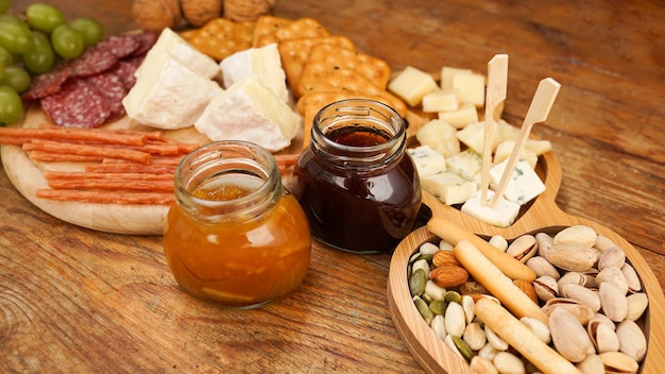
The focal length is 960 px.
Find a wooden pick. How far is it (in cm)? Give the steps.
Location: (489, 113)
Opposite edges: (481, 204), (499, 54)
Apparent size = √((499 − 481)² + (204 − 54)²) = 151 px
Physical size ≈ 7.3 cm
Depth = focal length × physical size / apparent size = 960 × 7.3 / 151 = 46.4 cm
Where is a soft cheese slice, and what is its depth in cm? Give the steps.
Location: (250, 116)
Opposite edges: (205, 111), (300, 123)
Apparent size = √((300 − 205)² + (123 − 111)²) = 96 px
Physical size ≈ 5.5 cm
Depth = focal length × physical size / apparent size = 960 × 5.5 / 96 = 55.0 cm
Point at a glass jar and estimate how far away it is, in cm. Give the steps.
Location: (236, 226)
Opposite edges: (210, 143), (257, 305)
Apparent size = √((257 − 210)² + (305 − 143)²) = 169 px
Physical size ≈ 7.9 cm
Depth = focal length × physical size / apparent size = 960 × 7.9 / 169 = 44.9 cm
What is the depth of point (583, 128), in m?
0.604
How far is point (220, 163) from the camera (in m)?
0.468
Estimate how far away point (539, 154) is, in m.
0.554
